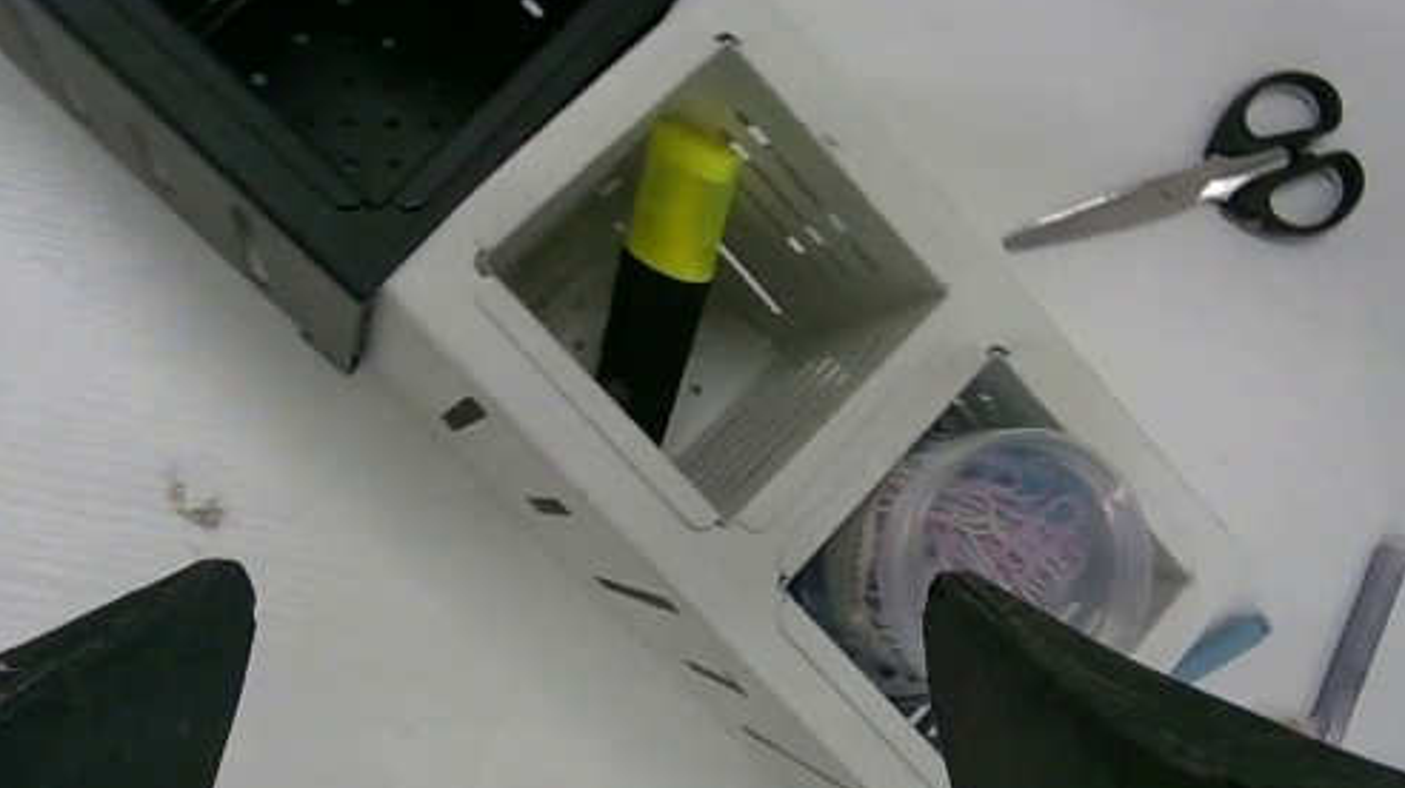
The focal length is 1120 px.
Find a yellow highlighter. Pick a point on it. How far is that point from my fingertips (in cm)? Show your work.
Where the fingertips would meet: pixel (581, 587), depth ~ 14.9 cm
Yellow highlighter: pixel (686, 184), depth ~ 26.6 cm
Forward = object depth - fingertip depth = 26.6 - 14.9 = 11.7 cm
Right of the fingertips ~ 2.1 cm
Down from the fingertips ~ -8.3 cm
Total distance = sqrt(forward**2 + right**2 + down**2) = sqrt(11.7**2 + 2.1**2 + (-8.3)**2) = 14.5 cm
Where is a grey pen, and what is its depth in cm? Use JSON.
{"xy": [1386, 572], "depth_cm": 42.8}
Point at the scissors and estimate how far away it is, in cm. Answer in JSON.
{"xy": [1246, 169], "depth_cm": 42.1}
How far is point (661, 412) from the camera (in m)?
0.302
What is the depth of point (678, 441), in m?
0.339
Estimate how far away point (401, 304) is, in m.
0.218
